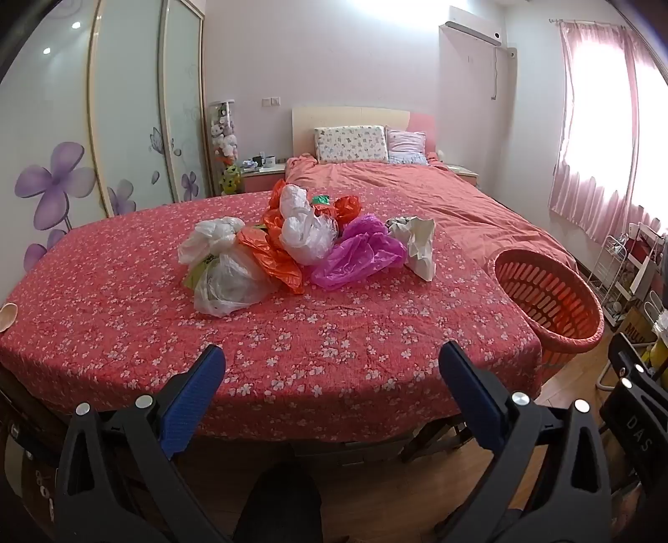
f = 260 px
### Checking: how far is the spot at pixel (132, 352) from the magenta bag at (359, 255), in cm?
31.4

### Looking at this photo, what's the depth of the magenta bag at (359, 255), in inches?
13.5

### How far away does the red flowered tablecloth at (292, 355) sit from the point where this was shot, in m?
0.238

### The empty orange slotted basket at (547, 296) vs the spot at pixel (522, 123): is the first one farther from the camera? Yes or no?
no

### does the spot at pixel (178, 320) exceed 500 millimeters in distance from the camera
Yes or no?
no

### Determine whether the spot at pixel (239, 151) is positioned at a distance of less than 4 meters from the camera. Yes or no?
yes

